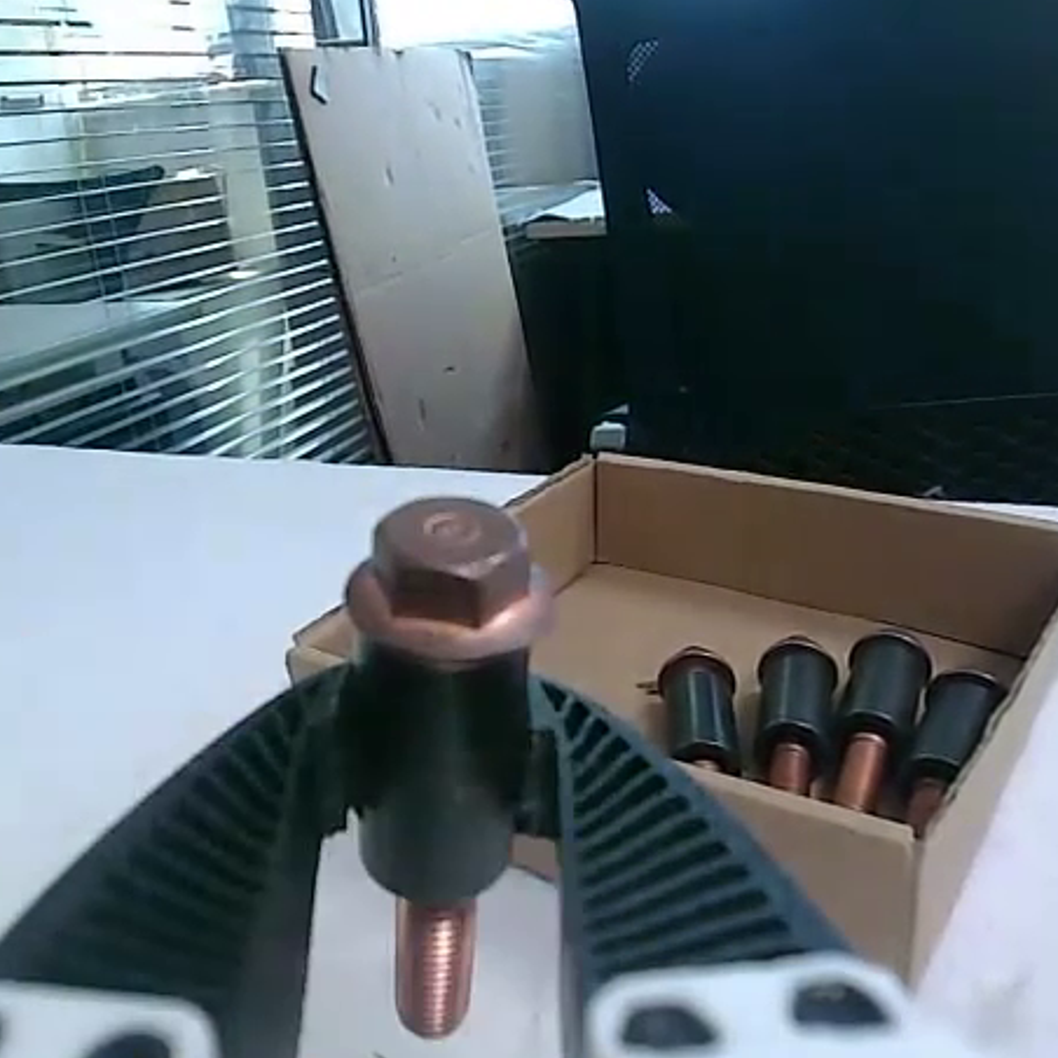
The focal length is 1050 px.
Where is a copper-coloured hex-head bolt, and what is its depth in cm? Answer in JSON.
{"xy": [452, 593], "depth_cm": 11.0}
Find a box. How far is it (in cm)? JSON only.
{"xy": [665, 558], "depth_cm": 37.4}
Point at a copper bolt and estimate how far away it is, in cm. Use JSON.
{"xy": [436, 939], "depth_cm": 13.4}
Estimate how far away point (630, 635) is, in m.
0.351
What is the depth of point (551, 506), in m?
0.372
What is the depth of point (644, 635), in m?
0.350
